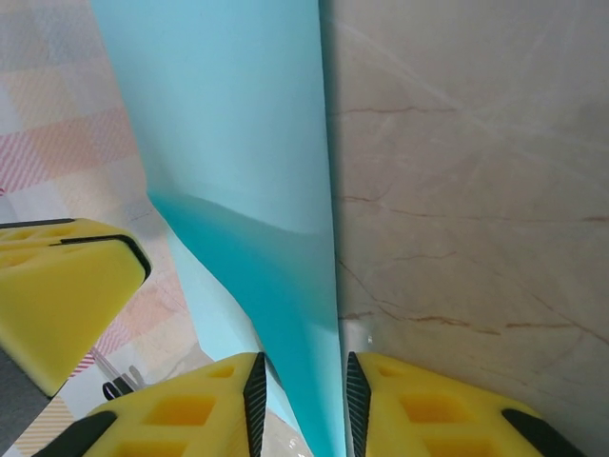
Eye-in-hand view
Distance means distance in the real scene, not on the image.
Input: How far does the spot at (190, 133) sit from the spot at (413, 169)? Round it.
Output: 7 cm
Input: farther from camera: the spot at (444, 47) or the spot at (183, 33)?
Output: the spot at (183, 33)
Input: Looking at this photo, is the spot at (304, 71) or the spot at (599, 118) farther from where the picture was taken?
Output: the spot at (304, 71)
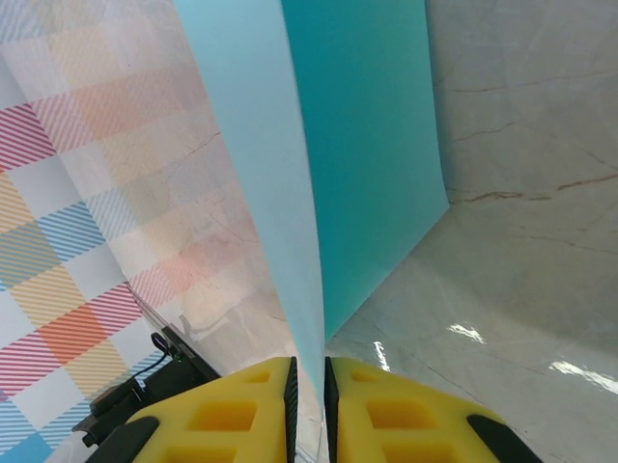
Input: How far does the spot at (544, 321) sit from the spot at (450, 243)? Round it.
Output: 3 cm
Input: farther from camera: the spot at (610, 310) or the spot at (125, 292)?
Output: the spot at (125, 292)
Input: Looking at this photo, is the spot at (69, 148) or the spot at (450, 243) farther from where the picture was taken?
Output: the spot at (69, 148)
